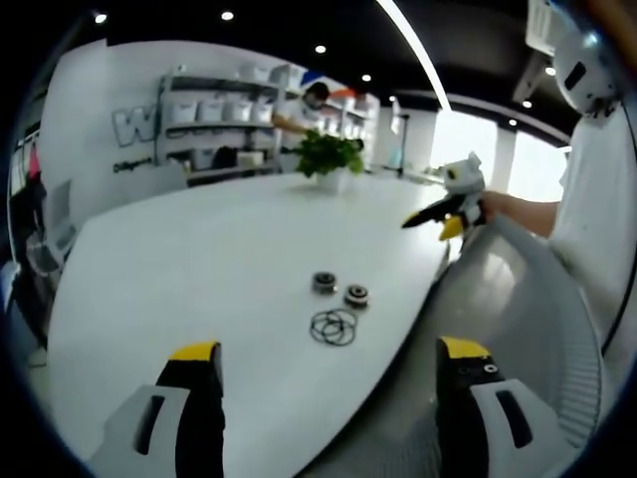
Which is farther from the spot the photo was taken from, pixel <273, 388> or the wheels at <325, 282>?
the wheels at <325, 282>
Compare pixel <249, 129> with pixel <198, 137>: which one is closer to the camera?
pixel <198, 137>
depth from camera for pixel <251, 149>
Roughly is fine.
approximately 2751mm
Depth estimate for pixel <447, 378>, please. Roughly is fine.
approximately 68mm
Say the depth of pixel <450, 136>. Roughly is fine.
approximately 3951mm
